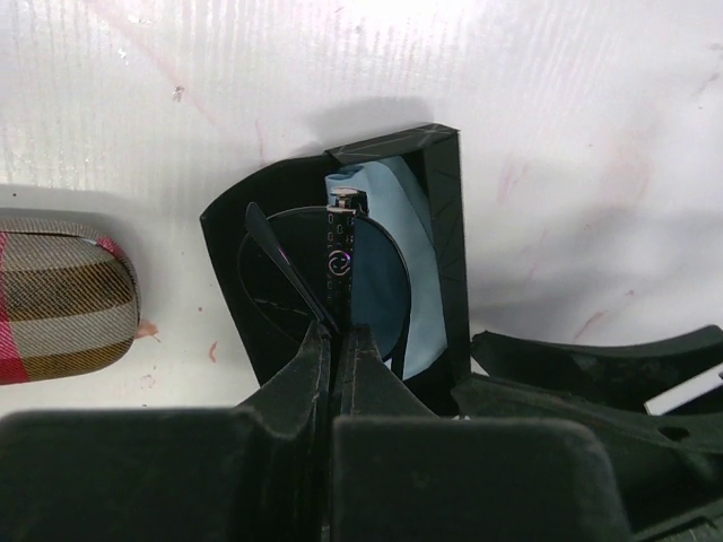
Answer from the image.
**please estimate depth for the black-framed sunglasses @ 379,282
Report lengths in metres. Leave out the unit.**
0.144

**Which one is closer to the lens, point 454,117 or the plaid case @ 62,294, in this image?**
plaid case @ 62,294

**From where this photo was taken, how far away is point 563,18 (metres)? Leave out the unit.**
0.191

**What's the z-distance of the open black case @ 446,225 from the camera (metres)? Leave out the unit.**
0.189

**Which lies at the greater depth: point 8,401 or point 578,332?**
point 578,332

